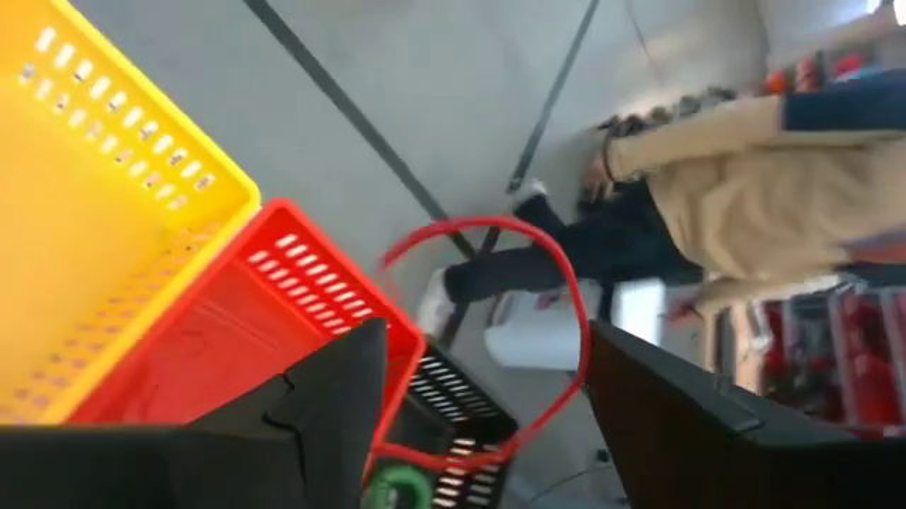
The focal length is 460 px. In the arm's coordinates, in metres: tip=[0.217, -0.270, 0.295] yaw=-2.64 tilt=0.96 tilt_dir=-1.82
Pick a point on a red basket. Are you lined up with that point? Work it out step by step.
Red basket: at (242, 332)
Spot straight below the gripper: (224, 361)
Error right in the picture ≈ 0.007 m
Error up in the picture ≈ 0.015 m
Picture right, in the arm's axes = (cos(yaw), sin(yaw)) = (cos(-2.64), sin(-2.64)) = (-0.877, -0.481)
Picture up, in the arm's axes = (-sin(yaw), cos(yaw)) = (0.481, -0.877)
Move = error right * picture right + error up * picture up = 0.007 * (-0.877, -0.481) + 0.015 * (0.481, -0.877) = (0.001, -0.017) m
Goal = tip + move = (0.217, -0.270) + (0.001, -0.017) = (0.218, -0.287) m
Distance to move = sqrt(0.001^2 + (-0.017)^2) = 0.017 m
Lined up (within 0.02 m)? 0.017 < 0.02, so yes
